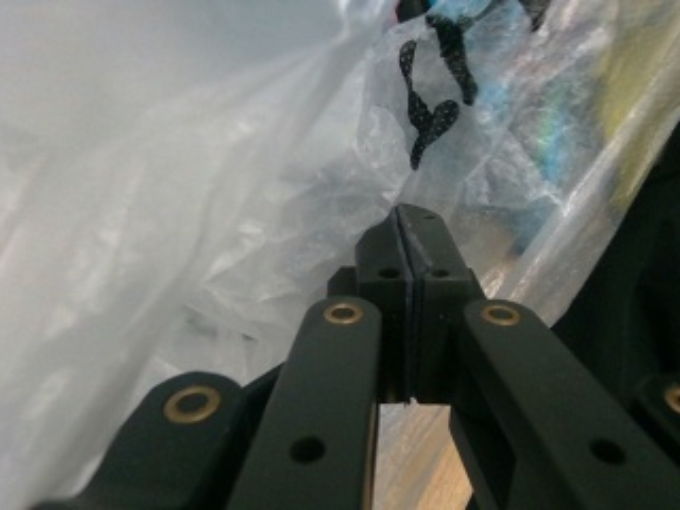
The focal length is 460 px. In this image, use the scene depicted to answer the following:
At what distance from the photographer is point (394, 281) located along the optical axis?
8.5 cm

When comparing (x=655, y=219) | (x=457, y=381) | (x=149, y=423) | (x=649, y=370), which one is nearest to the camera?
(x=149, y=423)

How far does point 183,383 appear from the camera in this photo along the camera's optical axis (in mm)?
67

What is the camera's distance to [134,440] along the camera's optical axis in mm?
57

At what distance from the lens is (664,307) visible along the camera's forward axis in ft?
0.733

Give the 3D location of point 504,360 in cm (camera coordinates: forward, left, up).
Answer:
(6.5, -2.4, -1.5)

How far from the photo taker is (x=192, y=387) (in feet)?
0.215

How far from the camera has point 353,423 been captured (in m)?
0.056

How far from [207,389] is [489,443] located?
0.043 metres

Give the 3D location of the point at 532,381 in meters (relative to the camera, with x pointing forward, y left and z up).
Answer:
(0.061, -0.026, -0.017)

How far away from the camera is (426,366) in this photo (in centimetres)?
8.5

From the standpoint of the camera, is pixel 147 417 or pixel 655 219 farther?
pixel 655 219

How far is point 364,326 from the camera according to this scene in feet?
0.247

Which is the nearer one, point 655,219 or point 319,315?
point 319,315

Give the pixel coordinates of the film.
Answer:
[234,213]

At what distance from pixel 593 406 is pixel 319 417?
34 millimetres

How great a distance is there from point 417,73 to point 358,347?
0.165 metres
